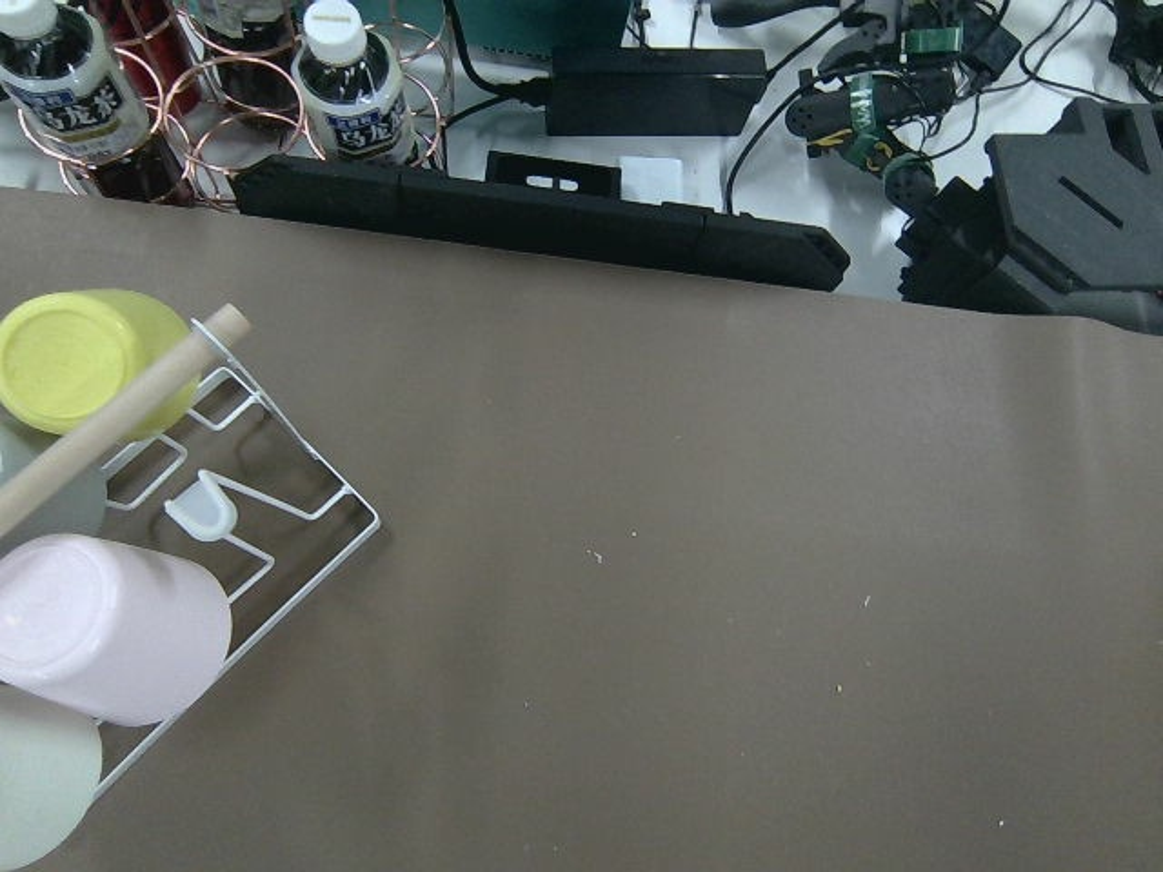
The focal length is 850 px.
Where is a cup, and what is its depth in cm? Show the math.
Position in the image: (115, 631)
Opposite edges: (87, 712), (129, 545)
Size in the image = √((129 - 87)² + (712 - 545)²) = 172 px
Physical size ≈ 6.8 cm
Distance from the camera = focal length · physical size / size in the image = 850 · 6.8 / 172 = 33.6 cm
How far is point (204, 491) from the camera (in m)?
0.328
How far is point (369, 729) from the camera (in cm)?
45.8
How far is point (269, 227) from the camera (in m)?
0.529
